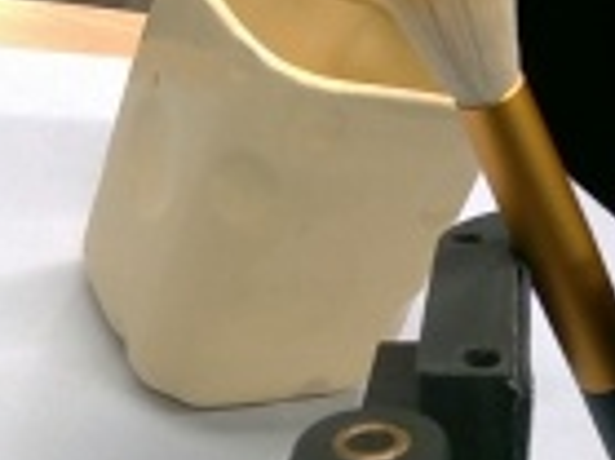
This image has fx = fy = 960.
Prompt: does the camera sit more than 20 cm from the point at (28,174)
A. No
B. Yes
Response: B

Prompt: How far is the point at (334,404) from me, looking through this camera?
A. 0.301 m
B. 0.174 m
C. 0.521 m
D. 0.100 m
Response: A

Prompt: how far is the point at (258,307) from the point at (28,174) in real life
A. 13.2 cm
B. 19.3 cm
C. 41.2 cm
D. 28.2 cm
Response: A

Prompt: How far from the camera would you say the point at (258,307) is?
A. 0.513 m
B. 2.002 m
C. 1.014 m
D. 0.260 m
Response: D

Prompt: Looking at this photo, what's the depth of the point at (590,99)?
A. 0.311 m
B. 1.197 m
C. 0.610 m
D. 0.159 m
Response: B

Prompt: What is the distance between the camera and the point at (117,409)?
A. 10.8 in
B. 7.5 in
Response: A

